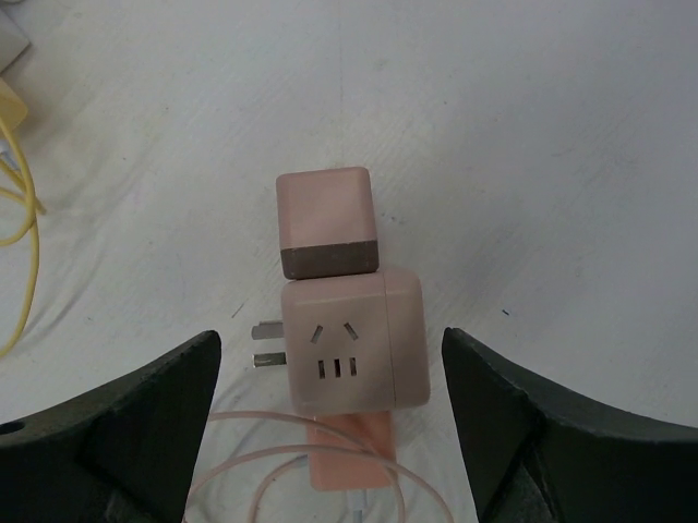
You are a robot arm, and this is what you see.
point (396, 423) distance from viewpoint: 22.7 cm.
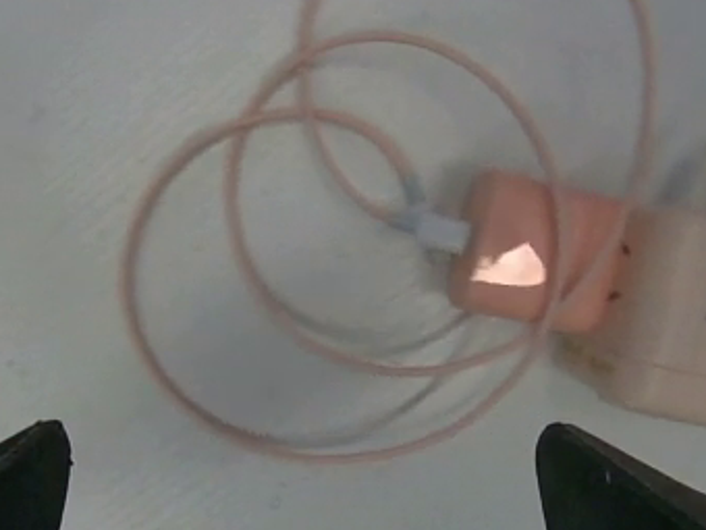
point (509, 65) distance from viewpoint: 27.0 cm.
